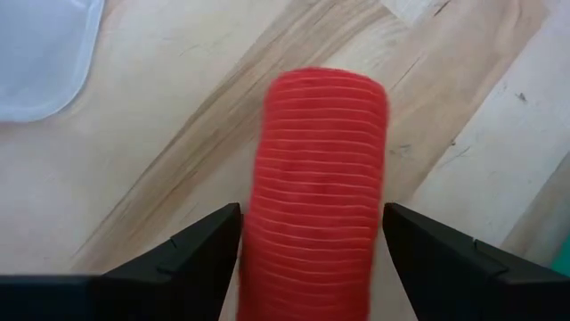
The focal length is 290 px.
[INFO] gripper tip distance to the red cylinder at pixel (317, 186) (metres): 0.027
